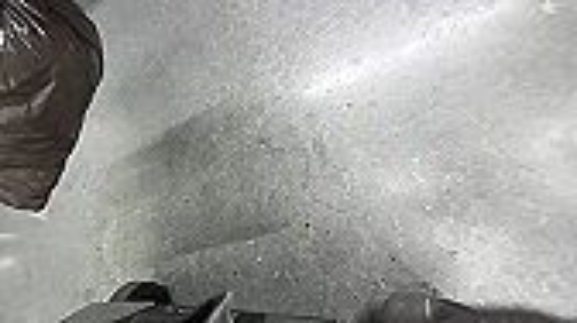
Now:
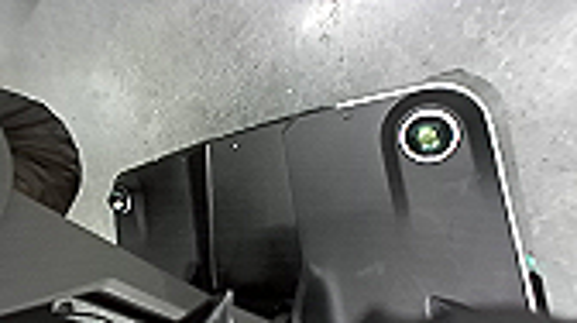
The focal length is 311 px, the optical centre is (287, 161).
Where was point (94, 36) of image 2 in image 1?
hidden
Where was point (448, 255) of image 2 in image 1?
out of view
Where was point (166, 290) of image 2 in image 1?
out of view
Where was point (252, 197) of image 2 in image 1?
out of view
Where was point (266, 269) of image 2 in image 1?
out of view
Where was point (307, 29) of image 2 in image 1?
[276, 184]
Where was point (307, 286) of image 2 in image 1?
out of view
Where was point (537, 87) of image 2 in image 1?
out of view
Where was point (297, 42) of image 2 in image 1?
[264, 195]
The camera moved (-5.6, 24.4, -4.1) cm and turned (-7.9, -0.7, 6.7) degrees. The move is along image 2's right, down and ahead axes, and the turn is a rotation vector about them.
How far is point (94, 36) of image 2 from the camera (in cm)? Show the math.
In image 1: hidden, so can't triangulate
Depth ≈ 100.8 cm
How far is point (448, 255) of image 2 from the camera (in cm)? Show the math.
In image 1: out of view, so can't triangulate
Depth ≈ 30.1 cm
